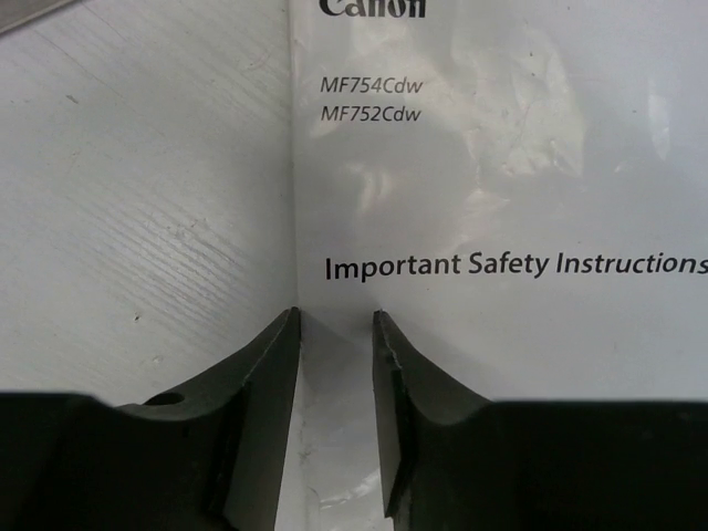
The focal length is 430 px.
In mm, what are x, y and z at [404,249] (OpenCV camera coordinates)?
(17, -7, 144)

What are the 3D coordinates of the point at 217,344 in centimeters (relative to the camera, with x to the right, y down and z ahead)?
(-4.7, 2.5, 14.8)

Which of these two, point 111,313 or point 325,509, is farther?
point 325,509

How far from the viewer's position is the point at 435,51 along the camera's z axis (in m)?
0.129

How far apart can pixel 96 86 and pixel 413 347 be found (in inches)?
4.47

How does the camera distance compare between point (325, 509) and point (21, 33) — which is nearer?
point (21, 33)

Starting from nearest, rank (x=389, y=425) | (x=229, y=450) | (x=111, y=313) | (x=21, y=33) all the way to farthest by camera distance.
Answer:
1. (x=229, y=450)
2. (x=389, y=425)
3. (x=21, y=33)
4. (x=111, y=313)

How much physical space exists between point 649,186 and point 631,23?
52mm

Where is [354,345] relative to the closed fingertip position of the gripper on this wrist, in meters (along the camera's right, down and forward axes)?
(0.006, 0.009, 0.003)

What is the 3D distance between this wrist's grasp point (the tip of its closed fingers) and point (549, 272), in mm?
77

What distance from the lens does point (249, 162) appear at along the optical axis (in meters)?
0.132

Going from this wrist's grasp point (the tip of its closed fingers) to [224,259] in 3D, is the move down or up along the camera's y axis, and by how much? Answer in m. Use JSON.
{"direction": "up", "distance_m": 0.021}

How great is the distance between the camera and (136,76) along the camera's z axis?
0.399ft

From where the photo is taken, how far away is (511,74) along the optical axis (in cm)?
13.4

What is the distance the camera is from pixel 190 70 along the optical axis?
0.123 metres

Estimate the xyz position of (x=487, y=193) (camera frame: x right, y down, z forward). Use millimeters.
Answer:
(44, -26, 142)

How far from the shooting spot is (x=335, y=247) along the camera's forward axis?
0.466ft

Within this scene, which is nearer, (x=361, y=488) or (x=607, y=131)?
(x=607, y=131)

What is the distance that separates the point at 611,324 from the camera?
0.526 ft

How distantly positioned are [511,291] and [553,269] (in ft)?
0.054

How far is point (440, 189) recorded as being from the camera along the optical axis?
0.140 metres

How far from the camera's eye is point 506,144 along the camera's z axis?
13.9 centimetres

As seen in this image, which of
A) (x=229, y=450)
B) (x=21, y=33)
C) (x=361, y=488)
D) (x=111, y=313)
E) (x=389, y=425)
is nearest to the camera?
(x=229, y=450)

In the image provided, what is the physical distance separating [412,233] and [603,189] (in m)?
0.068

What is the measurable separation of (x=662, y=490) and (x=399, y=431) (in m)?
0.039

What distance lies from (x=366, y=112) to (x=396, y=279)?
0.054 m

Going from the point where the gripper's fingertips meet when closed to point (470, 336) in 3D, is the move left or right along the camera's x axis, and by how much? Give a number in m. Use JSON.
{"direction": "right", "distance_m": 0.048}
